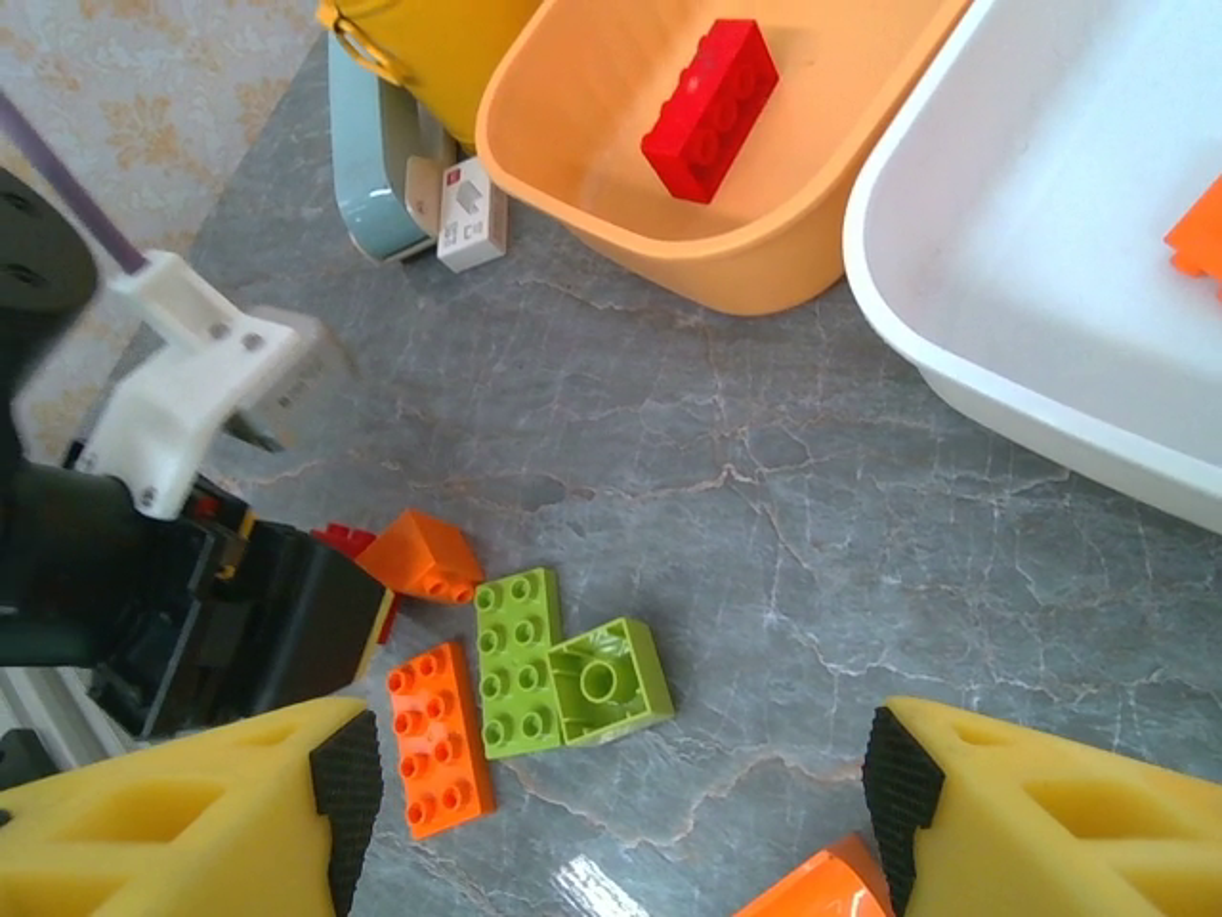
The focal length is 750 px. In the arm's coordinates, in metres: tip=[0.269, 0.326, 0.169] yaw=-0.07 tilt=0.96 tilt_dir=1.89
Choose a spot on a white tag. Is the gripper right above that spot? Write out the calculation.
White tag: at (468, 207)
Spot straight below the gripper: (868, 756)
Offset right in the image ≈ -0.151 m
Offset up in the image ≈ 0.246 m
Image right, in the arm's axes = (cos(yaw), sin(yaw)) = (cos(-0.07), sin(-0.07)) = (0.998, -0.070)
Image up, in the arm's axes = (-sin(yaw), cos(yaw)) = (0.070, 0.998)
Move = offset right × image right + offset up × image up = -0.151 × (0.998, -0.070) + 0.246 × (0.070, 0.998) = (-0.133, 0.256) m
Target = tip + move = (0.269, 0.326) + (-0.133, 0.256) = (0.136, 0.582) m
Length of the move = √((-0.133)² + 0.256²) = 0.288 m
Lined up (within 0.02 m)? 0.288 ≥ 0.02, so no
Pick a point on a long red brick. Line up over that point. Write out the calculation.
Long red brick: at (711, 109)
Spot straight below the gripper: (868, 756)
Offset right in the image ≈ -0.021 m
Offset up in the image ≈ 0.228 m
Image right, in the arm's axes = (cos(yaw), sin(yaw)) = (cos(-0.07), sin(-0.07)) = (0.998, -0.070)
Image up, in the arm's axes = (-sin(yaw), cos(yaw)) = (0.070, 0.998)
Move = offset right × image right + offset up × image up = -0.021 × (0.998, -0.070) + 0.228 × (0.070, 0.998) = (-0.005, 0.229) m
Target = tip + move = (0.269, 0.326) + (-0.005, 0.229) = (0.264, 0.555) m
Length of the move = √((-0.005)² + 0.229²) = 0.229 m
Lined up already (within 0.02 m)? 0.229 ≥ 0.02, so no
